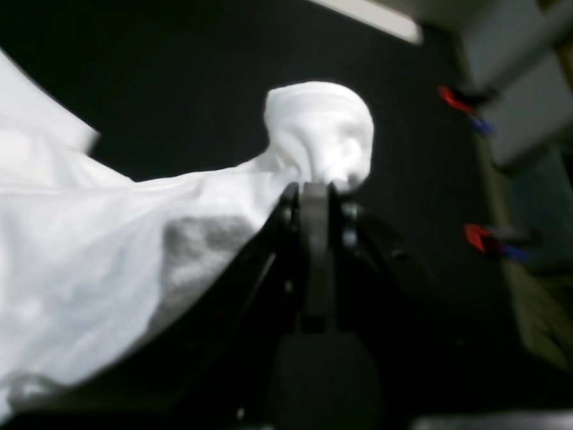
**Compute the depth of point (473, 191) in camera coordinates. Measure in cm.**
53 centimetres

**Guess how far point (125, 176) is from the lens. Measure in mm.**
334 millimetres

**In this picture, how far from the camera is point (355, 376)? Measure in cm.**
35 centimetres

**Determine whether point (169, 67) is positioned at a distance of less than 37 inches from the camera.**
Yes

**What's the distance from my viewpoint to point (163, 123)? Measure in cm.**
37 centimetres

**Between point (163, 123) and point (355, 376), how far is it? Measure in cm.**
32 centimetres

